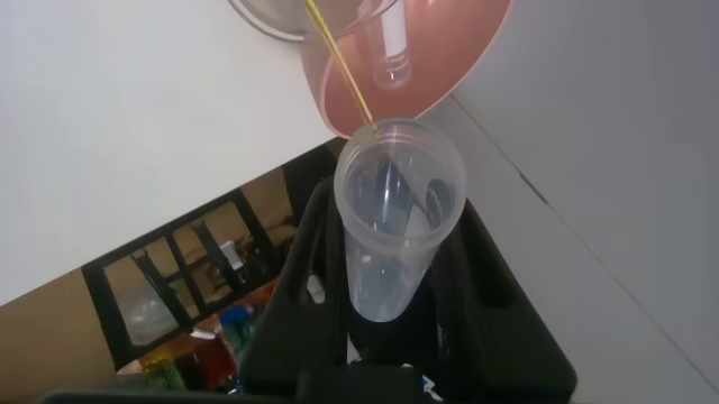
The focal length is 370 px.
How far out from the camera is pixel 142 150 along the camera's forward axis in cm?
26.4

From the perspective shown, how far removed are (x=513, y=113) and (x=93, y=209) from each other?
1.292 ft

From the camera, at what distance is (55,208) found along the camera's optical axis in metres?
0.260

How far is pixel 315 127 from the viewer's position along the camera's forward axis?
370mm

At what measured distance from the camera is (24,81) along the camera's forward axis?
0.182 m

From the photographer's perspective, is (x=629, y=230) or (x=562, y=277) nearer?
(x=629, y=230)

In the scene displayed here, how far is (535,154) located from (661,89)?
0.136 metres

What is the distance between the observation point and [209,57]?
233mm

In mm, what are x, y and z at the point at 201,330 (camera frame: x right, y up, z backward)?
(-335, -269, -784)

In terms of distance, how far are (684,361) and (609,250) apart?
120mm

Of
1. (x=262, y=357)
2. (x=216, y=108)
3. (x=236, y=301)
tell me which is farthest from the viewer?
(x=236, y=301)

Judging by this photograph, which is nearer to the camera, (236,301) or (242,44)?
(242,44)

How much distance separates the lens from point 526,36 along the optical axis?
0.317m

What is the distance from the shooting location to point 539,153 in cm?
37.3

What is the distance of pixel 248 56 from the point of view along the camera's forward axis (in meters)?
0.249

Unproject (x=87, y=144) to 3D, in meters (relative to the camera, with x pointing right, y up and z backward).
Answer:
(-0.174, 0.040, -0.233)

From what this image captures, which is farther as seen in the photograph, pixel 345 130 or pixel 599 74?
pixel 599 74

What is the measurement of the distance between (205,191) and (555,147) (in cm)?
33.9

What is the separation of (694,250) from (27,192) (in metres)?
0.483

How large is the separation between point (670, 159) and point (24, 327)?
1.564 m

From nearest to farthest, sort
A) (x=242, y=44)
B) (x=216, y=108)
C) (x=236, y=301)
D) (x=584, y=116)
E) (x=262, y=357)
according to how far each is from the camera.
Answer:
1. (x=262, y=357)
2. (x=242, y=44)
3. (x=216, y=108)
4. (x=584, y=116)
5. (x=236, y=301)

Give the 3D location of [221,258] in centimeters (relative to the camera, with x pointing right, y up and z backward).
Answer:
(-34.1, -13.3, -92.0)

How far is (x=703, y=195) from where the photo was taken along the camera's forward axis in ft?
0.841
